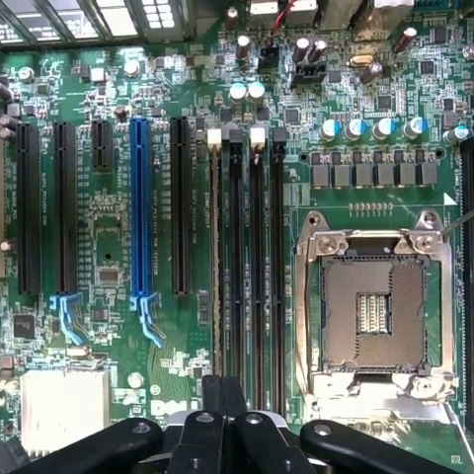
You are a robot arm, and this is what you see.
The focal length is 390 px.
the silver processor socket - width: 0.078 meters
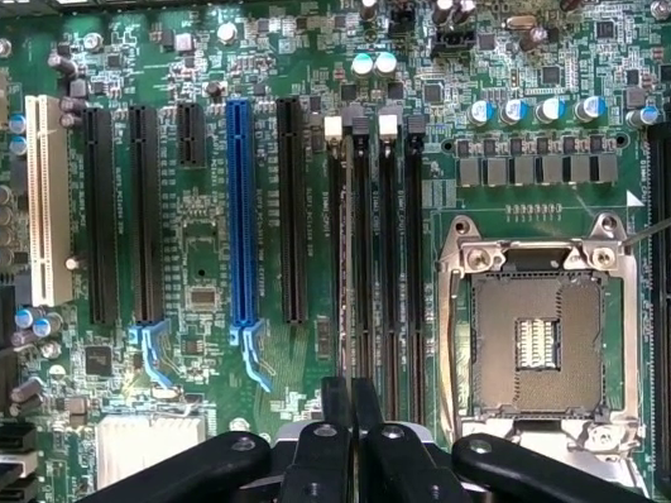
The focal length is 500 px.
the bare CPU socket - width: 0.048 meters
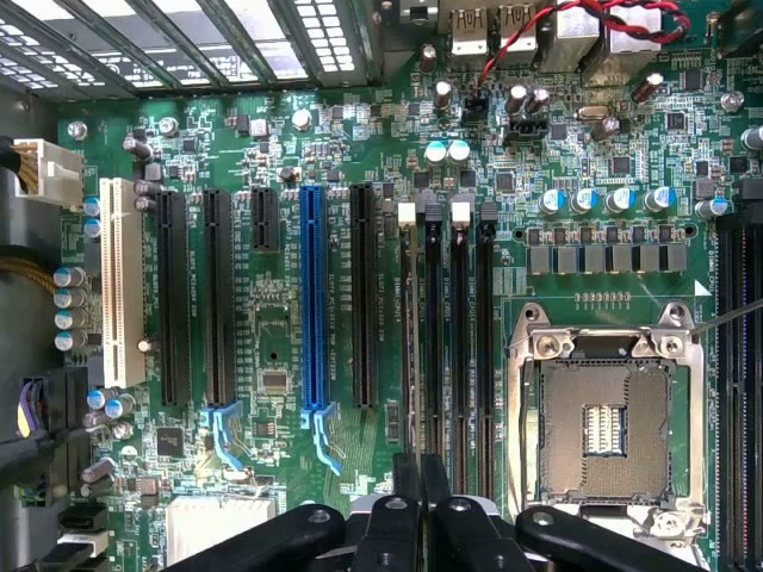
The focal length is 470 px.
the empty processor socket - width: 0.049 meters
